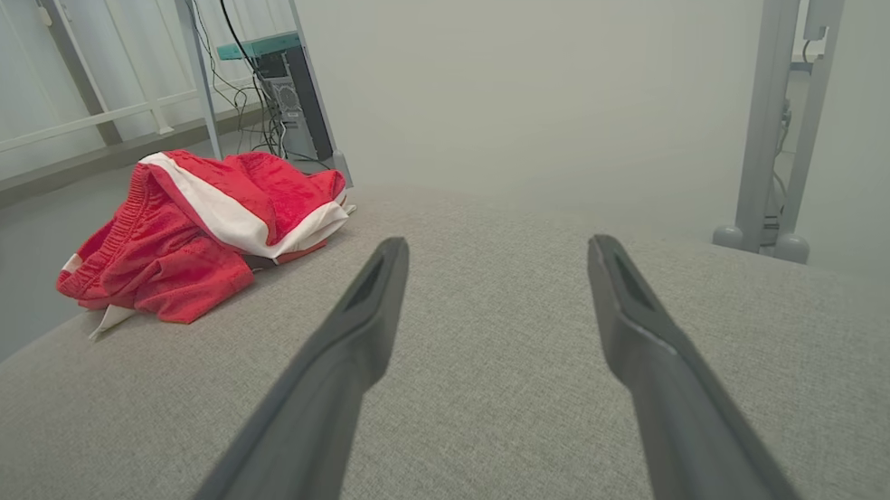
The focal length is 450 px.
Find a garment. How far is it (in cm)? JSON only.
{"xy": [194, 237], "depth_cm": 37.4}
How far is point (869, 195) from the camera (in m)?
0.519
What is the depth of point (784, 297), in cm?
29.8
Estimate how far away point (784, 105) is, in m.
0.540
